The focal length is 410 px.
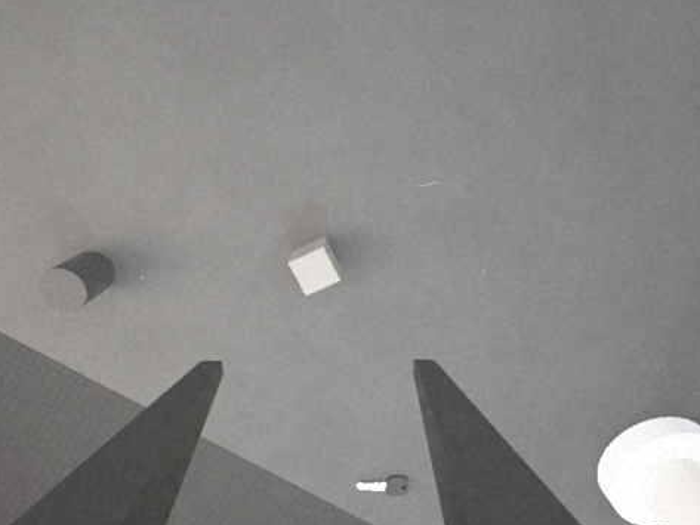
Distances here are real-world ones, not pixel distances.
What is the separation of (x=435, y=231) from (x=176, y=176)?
160mm

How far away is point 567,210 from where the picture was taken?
0.254m

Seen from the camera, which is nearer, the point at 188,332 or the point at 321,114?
the point at 321,114

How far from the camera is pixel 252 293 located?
265 millimetres

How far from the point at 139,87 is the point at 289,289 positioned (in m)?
0.143

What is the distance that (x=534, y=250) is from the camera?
26.2 centimetres

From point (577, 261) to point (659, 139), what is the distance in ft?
0.275

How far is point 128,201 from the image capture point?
0.798ft

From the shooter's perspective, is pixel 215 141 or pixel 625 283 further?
pixel 625 283

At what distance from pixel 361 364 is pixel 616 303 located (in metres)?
0.178

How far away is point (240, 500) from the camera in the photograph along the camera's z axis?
138.3 cm

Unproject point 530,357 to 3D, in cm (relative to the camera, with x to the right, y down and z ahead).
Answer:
(12.7, 6.6, 28.8)

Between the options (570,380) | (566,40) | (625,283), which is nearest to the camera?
(566,40)

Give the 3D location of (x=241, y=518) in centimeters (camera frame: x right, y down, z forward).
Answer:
(-37.2, 87.8, 140.9)

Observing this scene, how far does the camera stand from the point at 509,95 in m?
0.231

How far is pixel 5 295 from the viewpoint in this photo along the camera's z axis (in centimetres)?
26.0

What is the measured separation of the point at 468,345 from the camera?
283 mm
